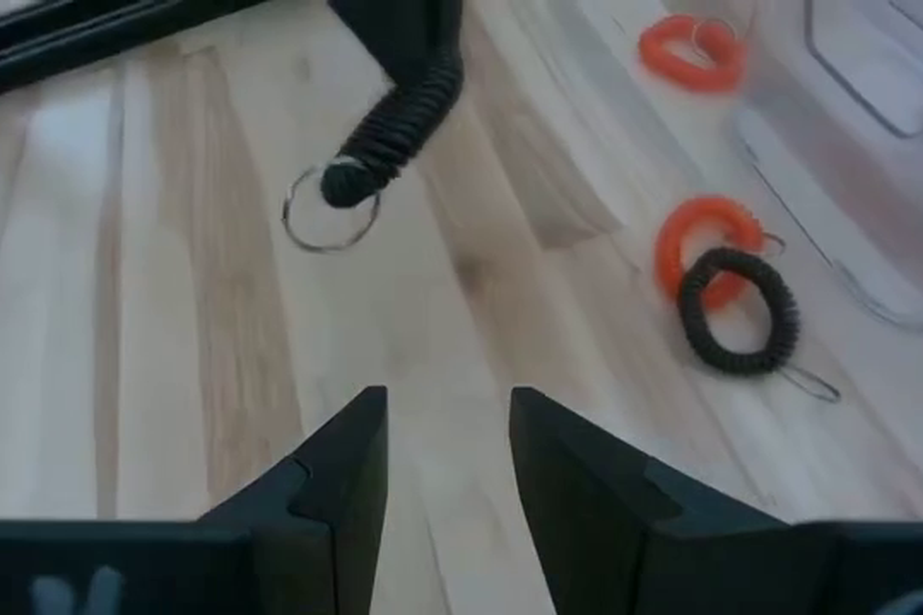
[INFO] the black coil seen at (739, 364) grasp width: 0.044 m
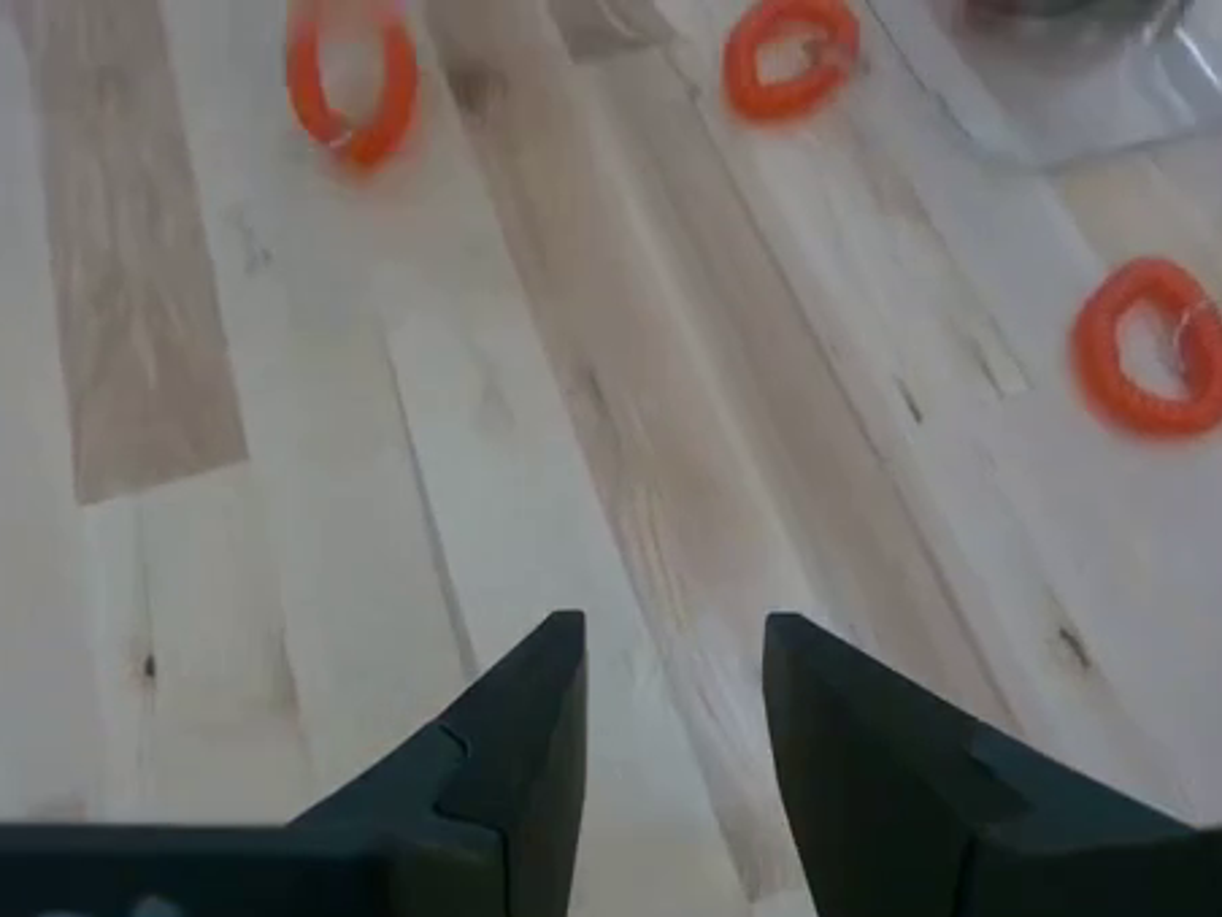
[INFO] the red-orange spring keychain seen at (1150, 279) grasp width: 0.050 m
